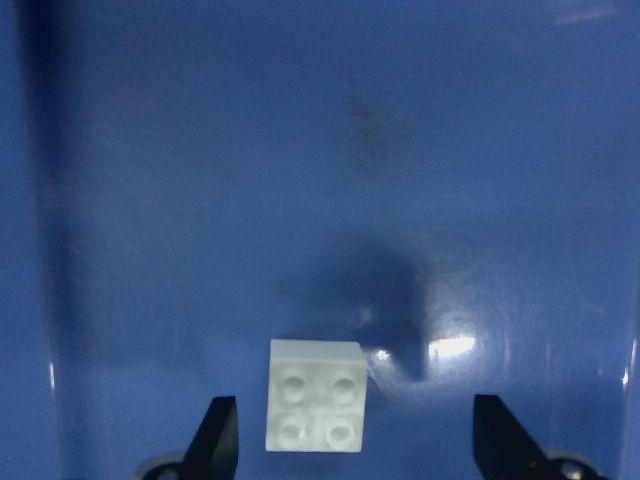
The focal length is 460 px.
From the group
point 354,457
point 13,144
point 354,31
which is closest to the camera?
point 13,144

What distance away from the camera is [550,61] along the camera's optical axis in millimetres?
173

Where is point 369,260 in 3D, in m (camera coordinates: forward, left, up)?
(0.176, -0.017, -0.008)

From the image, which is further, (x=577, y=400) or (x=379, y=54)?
(x=577, y=400)

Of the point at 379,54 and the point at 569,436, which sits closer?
the point at 379,54

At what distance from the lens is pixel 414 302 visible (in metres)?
0.180

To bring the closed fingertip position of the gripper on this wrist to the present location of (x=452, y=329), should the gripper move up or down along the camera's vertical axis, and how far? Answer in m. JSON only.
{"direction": "up", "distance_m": 0.023}

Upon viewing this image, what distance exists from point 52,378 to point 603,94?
0.228m

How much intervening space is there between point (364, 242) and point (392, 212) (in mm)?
15

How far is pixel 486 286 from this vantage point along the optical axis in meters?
0.182

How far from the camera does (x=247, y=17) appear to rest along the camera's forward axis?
0.529 feet

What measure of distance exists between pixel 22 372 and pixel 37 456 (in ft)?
0.105

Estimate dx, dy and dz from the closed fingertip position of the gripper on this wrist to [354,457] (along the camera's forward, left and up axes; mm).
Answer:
(25, 0, -29)

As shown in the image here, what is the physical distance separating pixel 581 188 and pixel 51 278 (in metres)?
0.198

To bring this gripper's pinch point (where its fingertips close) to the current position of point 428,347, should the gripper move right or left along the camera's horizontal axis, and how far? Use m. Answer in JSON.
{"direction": "right", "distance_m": 0.029}

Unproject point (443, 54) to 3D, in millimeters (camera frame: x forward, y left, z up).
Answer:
(169, -44, 68)

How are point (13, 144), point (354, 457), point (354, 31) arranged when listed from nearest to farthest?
point (13, 144)
point (354, 31)
point (354, 457)

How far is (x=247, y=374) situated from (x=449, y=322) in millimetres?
81

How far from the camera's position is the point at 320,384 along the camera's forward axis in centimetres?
15.9

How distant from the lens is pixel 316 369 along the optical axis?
158mm

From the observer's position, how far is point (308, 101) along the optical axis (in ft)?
0.547

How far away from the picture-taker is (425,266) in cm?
17.8

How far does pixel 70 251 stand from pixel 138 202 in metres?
0.029

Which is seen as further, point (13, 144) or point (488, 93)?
point (488, 93)

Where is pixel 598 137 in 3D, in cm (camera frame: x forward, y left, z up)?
(17.8, -10.6, 3.9)

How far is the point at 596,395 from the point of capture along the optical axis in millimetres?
193

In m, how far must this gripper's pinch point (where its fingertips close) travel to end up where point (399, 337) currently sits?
0.034
